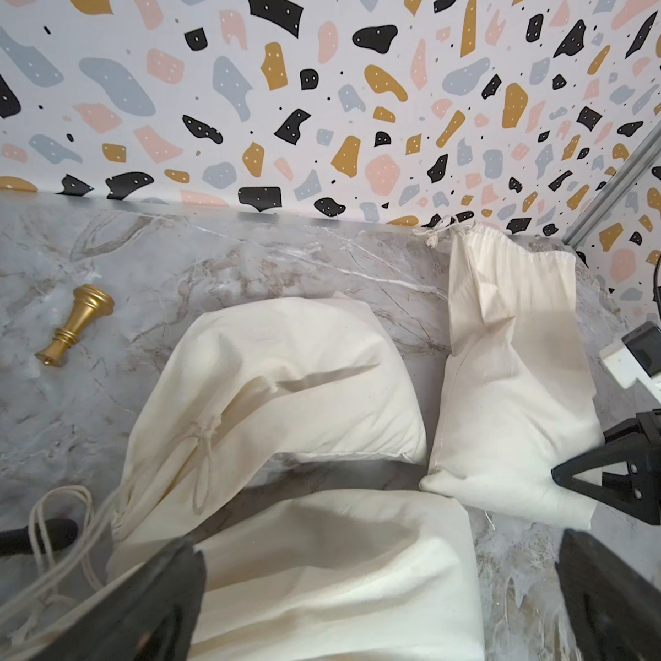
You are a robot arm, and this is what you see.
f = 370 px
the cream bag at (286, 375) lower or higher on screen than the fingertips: Higher
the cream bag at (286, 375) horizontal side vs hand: Left
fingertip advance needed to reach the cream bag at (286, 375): 16.5 centimetres
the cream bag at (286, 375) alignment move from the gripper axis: Left by 6.8 centimetres, down by 5.1 centimetres
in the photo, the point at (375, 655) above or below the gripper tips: Below
